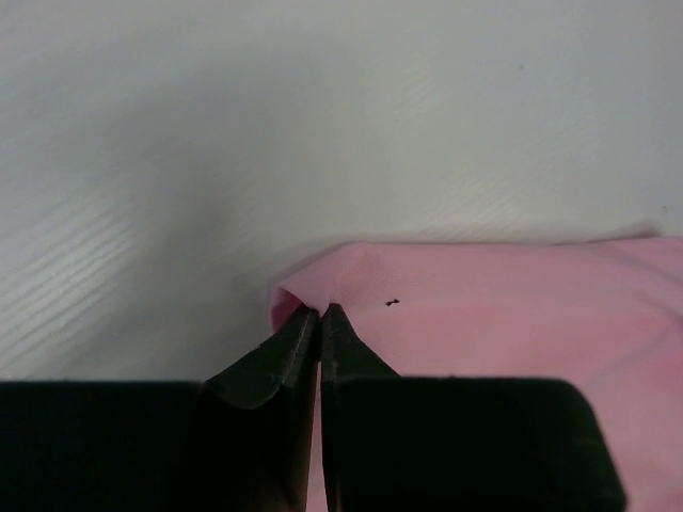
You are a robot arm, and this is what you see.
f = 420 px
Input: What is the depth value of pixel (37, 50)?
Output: 0.112 m
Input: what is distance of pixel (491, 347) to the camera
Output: 0.168 m
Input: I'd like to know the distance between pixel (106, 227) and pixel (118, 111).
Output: 0.034 m
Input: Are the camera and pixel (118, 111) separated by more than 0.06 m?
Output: yes
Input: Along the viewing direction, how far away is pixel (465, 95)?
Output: 0.160 m
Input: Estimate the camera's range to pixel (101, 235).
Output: 0.122 m
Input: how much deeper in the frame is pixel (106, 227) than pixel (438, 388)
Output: 0.088 m
